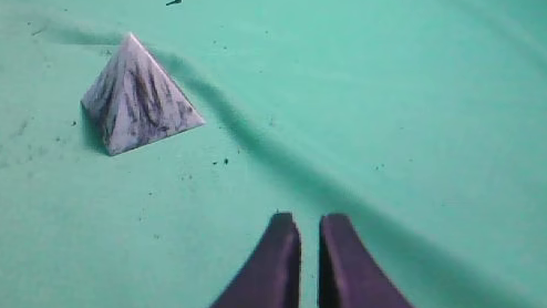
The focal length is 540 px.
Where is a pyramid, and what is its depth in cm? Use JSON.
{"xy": [136, 96], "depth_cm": 31.8}
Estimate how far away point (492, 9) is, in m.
0.464
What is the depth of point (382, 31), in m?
0.430
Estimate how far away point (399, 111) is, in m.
0.352
